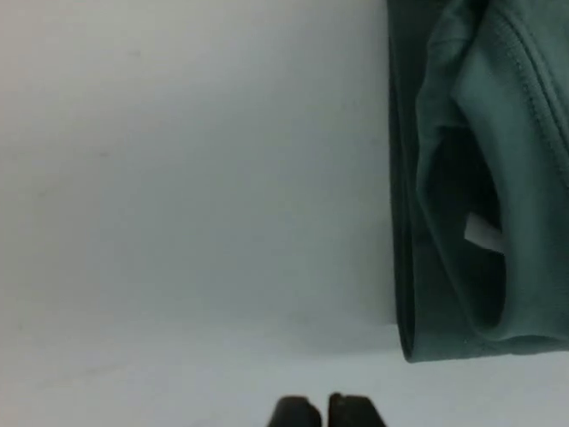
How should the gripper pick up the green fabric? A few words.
Pinch a raised fold gently
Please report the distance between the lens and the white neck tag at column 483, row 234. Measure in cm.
23.1
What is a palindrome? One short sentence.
A palindrome is a word or phrase that reads the same forwards and backwards.
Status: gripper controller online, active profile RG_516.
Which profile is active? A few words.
RG_516
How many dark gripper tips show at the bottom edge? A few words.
Two gripper tips
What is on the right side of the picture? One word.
Clothing
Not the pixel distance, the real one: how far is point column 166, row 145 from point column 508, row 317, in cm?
11.4
